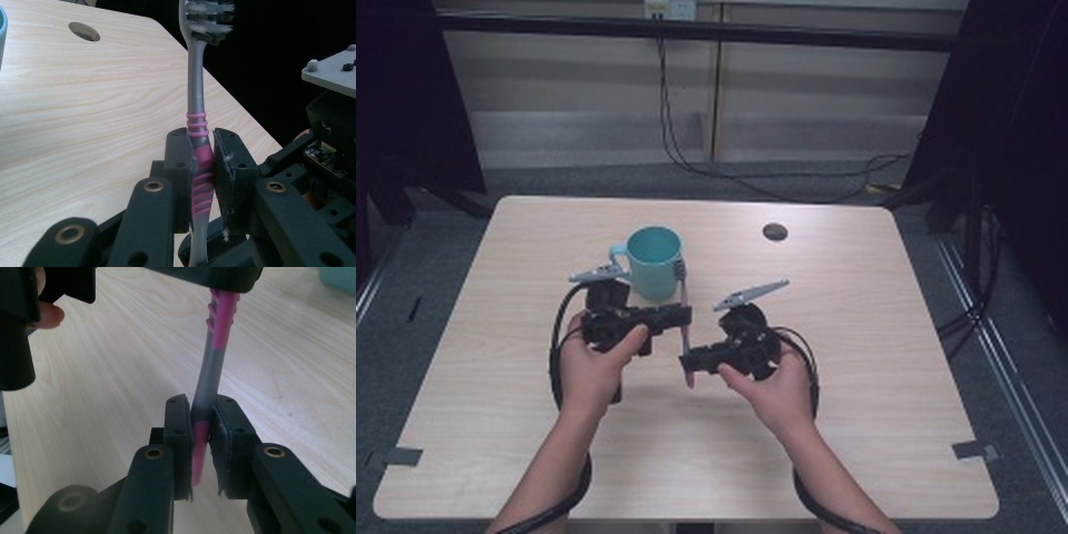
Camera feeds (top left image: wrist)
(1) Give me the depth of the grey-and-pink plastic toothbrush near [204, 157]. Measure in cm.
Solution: 9.7 centimeters
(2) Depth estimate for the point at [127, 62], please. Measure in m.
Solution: 0.390 meters
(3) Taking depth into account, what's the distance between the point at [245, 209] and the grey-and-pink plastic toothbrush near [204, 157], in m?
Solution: 0.026 meters
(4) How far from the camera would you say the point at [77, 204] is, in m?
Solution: 0.200 meters
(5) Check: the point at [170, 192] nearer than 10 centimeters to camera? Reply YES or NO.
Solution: YES
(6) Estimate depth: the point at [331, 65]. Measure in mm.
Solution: 120 millimeters
